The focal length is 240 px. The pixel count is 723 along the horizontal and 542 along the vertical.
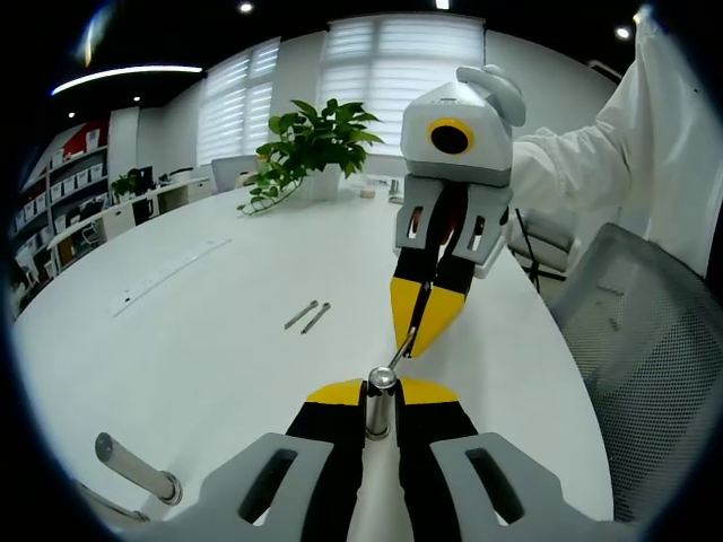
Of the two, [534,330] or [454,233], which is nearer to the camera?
[454,233]

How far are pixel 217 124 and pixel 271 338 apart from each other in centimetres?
387.8

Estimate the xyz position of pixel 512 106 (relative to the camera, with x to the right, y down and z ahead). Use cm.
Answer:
(8.3, -10.4, 10.3)

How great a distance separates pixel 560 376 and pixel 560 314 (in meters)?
0.118

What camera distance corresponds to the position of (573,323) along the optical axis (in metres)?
0.233

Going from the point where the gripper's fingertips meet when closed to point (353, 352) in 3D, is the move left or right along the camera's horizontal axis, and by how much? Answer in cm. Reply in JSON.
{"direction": "left", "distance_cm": 2.5}

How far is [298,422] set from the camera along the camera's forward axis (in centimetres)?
6.7

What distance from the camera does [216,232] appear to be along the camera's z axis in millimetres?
454

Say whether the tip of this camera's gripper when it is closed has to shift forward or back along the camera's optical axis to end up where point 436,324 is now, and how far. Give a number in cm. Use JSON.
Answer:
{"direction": "forward", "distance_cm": 2.1}

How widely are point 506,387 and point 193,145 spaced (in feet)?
14.935

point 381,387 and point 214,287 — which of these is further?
point 214,287

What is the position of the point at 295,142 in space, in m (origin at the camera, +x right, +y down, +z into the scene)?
(-0.254, -0.412, 0.631)

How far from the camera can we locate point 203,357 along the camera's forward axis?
0.168 metres

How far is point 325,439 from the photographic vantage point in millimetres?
60

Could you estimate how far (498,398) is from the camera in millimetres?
162

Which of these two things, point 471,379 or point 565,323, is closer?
point 471,379

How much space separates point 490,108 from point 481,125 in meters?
0.013

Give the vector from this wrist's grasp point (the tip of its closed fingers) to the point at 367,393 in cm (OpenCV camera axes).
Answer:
(-0.9, 0.2, -0.3)

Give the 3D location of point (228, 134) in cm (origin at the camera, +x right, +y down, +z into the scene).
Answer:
(-207.4, -196.3, 244.1)

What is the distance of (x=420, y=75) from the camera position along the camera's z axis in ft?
5.630

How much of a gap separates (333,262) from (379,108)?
229.7 cm

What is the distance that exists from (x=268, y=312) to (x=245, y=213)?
0.478 metres

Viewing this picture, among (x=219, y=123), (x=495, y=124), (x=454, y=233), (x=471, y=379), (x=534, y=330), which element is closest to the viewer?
(x=495, y=124)

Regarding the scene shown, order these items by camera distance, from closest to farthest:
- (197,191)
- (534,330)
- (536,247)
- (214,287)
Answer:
(534,330) → (214,287) → (536,247) → (197,191)

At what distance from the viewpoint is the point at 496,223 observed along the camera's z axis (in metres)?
0.140

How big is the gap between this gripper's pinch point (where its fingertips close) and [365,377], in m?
0.069

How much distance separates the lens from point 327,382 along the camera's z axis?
0.172m
